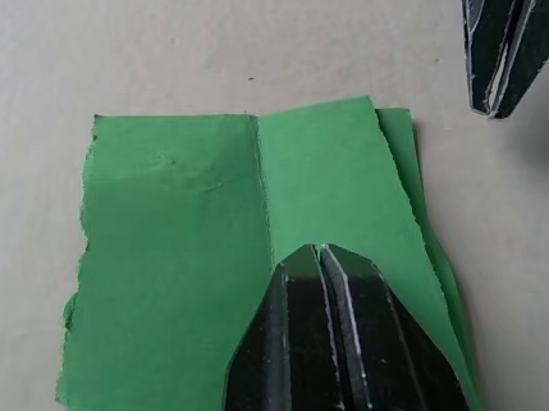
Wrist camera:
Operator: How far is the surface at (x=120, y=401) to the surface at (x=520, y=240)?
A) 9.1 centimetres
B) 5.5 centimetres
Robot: A)
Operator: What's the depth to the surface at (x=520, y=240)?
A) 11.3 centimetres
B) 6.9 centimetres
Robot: A)
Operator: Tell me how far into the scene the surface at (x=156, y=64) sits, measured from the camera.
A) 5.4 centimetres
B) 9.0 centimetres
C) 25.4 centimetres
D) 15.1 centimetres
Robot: D)
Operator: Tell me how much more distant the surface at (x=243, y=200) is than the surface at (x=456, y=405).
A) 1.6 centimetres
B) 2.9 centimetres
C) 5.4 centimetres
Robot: C)
